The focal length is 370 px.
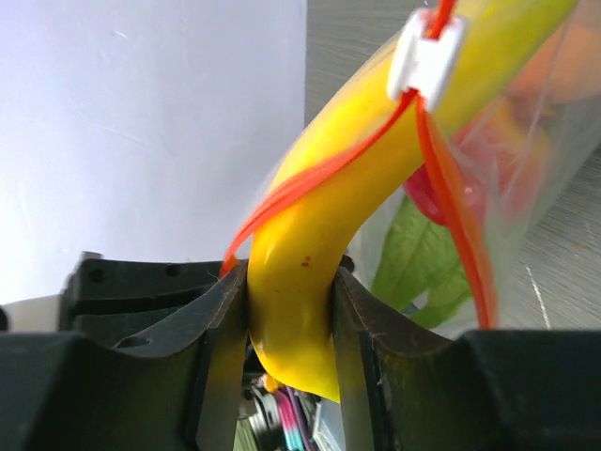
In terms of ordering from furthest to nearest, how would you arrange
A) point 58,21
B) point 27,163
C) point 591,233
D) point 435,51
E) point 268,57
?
point 268,57
point 27,163
point 58,21
point 591,233
point 435,51

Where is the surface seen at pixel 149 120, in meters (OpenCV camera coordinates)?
(-0.224, -0.167, 0.563)

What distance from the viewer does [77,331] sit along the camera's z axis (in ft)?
0.48

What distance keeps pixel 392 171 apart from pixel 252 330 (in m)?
0.07

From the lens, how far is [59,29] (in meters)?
0.47

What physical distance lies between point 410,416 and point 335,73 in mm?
499

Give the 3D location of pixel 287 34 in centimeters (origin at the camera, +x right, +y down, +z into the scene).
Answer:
(-1.2, -31.6, 59.4)

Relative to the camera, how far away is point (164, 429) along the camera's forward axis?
2.38 inches

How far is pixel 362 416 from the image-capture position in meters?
0.08

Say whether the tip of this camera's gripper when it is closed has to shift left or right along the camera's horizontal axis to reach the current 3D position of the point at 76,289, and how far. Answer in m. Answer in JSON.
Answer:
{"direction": "left", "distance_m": 0.091}

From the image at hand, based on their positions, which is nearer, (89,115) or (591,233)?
(591,233)

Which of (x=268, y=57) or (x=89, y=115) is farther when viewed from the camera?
(x=268, y=57)

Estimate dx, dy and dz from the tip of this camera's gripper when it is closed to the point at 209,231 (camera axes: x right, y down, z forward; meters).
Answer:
(-0.160, -0.014, 0.550)

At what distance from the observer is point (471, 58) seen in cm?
9.3

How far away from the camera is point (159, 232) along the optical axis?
0.65 meters

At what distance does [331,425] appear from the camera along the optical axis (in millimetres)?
772

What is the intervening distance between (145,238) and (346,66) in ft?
1.43

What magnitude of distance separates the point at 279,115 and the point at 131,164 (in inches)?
10.28

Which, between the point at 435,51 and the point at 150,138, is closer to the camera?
the point at 435,51

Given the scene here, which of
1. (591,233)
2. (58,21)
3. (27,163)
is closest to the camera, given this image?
(591,233)

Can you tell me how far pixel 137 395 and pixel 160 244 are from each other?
0.65m

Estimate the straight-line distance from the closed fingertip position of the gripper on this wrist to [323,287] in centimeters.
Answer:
3.2

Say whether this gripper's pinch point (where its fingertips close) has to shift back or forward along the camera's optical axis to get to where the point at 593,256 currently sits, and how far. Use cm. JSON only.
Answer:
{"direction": "forward", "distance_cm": 10.3}

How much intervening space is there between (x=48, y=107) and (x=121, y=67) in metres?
0.11

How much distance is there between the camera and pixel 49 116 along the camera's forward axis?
50.4 centimetres

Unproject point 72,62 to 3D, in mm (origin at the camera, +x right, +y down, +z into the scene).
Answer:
(-298, -223, 487)

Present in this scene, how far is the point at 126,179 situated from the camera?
1.926ft
